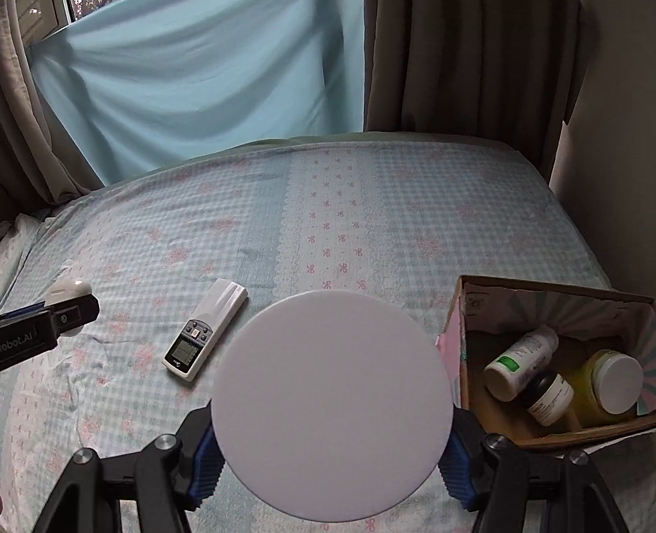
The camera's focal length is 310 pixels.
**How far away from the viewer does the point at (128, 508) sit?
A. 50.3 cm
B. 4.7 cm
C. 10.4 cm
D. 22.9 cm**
D. 22.9 cm

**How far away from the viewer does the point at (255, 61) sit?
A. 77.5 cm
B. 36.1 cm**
A. 77.5 cm

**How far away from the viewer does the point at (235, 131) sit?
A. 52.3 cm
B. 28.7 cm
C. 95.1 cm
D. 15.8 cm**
C. 95.1 cm

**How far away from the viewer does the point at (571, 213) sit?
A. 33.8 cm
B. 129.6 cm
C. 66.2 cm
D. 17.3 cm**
C. 66.2 cm

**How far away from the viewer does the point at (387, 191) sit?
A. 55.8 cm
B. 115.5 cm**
A. 55.8 cm

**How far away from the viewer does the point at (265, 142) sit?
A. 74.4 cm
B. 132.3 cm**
A. 74.4 cm

